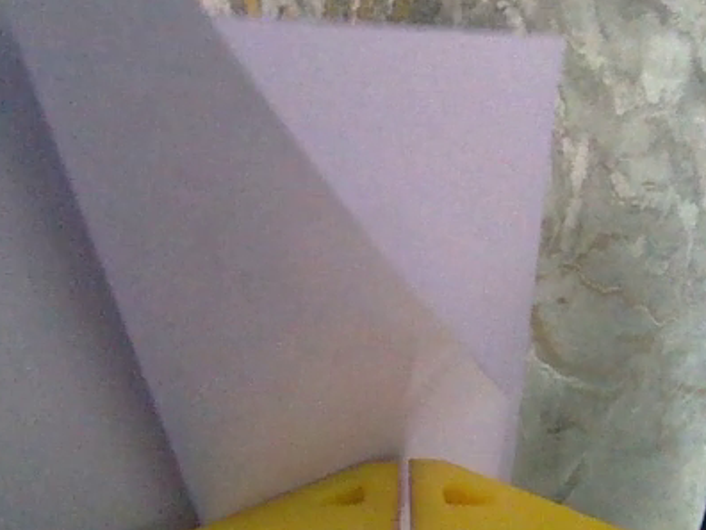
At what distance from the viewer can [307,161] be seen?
0.229ft

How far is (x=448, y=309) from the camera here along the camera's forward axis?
3.61 inches

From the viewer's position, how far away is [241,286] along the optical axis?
6.9 centimetres

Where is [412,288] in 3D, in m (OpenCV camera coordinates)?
(0.007, 0.003, 0.086)

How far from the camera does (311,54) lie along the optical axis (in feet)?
0.226

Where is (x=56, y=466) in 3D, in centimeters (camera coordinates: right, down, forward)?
(-2.7, 1.8, 6.5)

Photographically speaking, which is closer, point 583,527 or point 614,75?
point 583,527

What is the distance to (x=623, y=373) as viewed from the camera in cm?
15.7

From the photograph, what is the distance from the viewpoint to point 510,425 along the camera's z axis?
117 millimetres

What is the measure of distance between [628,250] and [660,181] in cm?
1.8

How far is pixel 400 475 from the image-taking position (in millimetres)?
86

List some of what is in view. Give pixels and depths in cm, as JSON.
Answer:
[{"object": "paper", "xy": [350, 218], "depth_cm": 7.6}]

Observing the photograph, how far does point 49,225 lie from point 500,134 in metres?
0.058

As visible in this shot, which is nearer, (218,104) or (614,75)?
(218,104)

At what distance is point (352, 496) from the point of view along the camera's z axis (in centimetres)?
8.1

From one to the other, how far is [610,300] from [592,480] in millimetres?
45

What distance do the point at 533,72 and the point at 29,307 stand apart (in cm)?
7.0

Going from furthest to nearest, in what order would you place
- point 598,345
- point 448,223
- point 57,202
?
point 598,345 → point 448,223 → point 57,202
